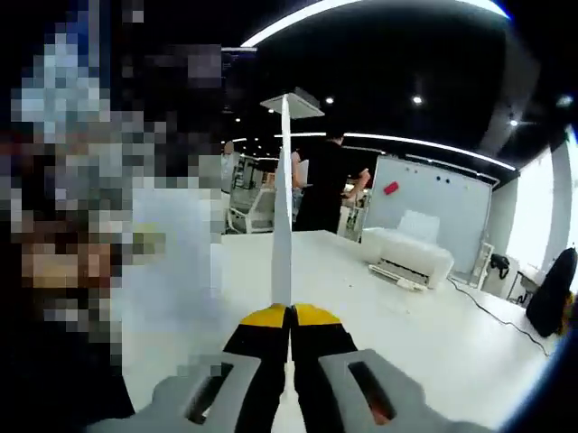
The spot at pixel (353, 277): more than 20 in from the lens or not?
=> Yes.
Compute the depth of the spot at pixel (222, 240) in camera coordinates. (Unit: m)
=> Around 0.706 m.
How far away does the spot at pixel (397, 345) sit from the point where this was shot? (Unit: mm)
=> Around 280 mm.
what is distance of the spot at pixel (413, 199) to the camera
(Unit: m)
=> Around 1.061 m.
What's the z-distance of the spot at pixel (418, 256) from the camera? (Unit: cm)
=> Around 60.6 cm.
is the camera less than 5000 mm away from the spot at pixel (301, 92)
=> Yes.
